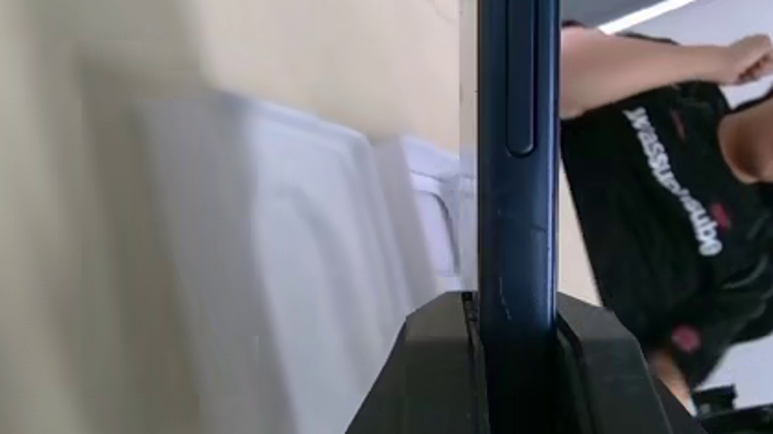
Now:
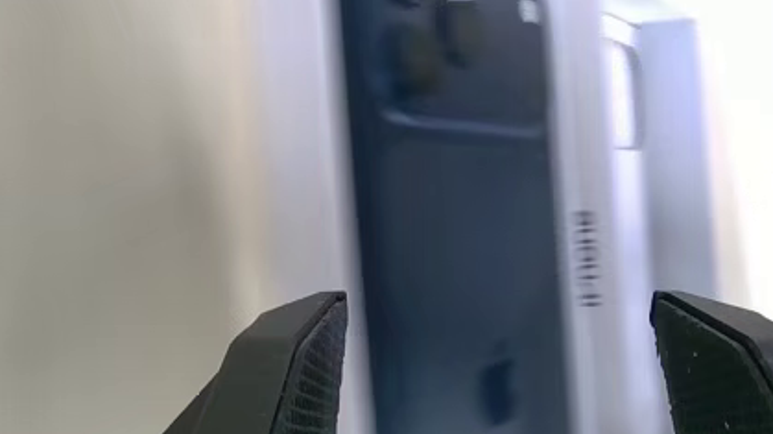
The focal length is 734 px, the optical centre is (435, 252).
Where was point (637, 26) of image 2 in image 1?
[439, 179]
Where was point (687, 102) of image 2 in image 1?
hidden
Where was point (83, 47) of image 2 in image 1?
[49, 250]
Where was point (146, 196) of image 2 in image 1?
[100, 350]
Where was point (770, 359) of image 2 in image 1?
on the gripper
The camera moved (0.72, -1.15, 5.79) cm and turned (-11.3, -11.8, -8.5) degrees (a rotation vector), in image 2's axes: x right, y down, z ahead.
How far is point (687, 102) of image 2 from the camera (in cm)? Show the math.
Match in image 1: hidden, so can't triangulate
Depth ~ 29.3 cm
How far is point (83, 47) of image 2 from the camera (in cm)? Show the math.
Match in image 1: (49, 250)
Lens distortion: small
Corrected for the turn = (49, 250) rotated by (11.3, 11.8, 8.5) degrees = (233, 66)
Shift in x = 233 - 83 = 150 px
Pixels from centre = 233 - 435 = -202 px
Depth = (focal length * move right - pixels from centre * move ahead) / shift = (734 * 0.72 - (-202) * 5.79) / 150 = (528.48 - (-1169.58)) / 150 = 1698.06 / 150 = 11.3 cm
